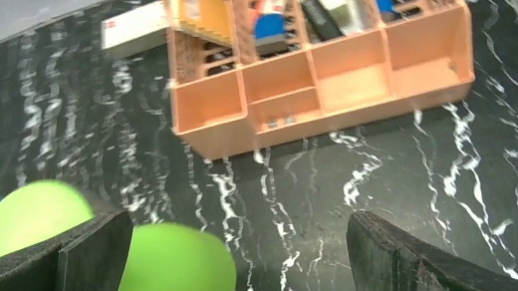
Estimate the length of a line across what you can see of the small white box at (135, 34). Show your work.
True span ≈ 6.3 cm
Endpoints: (127, 12), (141, 51)
Apparent span = √((141 - 127)² + (51 - 12)²) = 41 px
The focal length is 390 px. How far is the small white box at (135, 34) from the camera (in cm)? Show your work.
Distance from the camera = focal length × true span / apparent span = 390 × 6.3 / 41 = 59.9 cm
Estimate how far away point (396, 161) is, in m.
0.448
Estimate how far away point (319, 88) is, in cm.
46.6
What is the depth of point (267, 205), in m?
0.474
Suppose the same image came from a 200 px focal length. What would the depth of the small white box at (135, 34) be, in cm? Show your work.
Distance from the camera = focal length × true span / apparent span = 200 × 6.3 / 41 = 30.7 cm
